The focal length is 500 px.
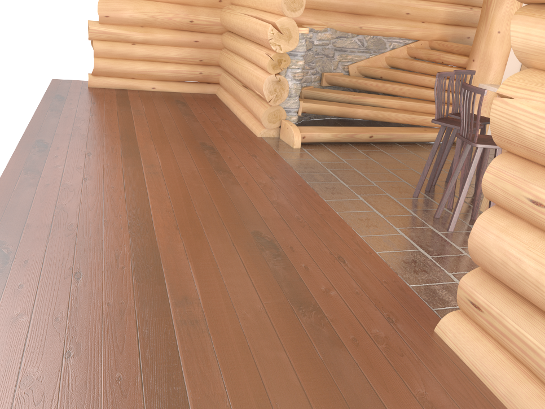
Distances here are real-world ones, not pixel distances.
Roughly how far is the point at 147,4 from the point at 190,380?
7.84 metres

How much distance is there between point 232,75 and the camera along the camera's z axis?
30.1ft

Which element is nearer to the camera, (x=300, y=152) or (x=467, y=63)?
(x=300, y=152)

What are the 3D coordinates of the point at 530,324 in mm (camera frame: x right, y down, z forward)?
(1340, 624, 2584)

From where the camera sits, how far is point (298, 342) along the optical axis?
2.92 metres

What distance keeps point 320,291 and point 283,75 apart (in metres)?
4.17

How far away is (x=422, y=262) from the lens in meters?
4.02

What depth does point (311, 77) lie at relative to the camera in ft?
26.8

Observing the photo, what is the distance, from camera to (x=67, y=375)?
249cm

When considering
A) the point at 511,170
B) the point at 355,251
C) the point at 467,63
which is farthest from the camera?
the point at 467,63

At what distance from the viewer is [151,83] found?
30.7 ft

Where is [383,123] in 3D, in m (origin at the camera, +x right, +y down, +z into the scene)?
(1.95, -1.41, 8.80)

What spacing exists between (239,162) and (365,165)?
1621 mm

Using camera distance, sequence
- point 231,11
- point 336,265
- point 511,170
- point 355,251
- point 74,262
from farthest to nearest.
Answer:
point 231,11 > point 355,251 > point 336,265 > point 74,262 > point 511,170

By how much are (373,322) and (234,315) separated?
885mm

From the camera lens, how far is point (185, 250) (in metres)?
3.81

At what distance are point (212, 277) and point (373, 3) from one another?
621cm

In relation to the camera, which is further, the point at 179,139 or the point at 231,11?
the point at 231,11

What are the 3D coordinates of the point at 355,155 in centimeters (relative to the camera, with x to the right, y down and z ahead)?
(112, -66, 674)

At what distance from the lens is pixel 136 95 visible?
8.89 metres

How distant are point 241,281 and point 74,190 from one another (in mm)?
2116

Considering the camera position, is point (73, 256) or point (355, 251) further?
point (355, 251)

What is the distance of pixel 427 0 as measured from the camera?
27.6 ft
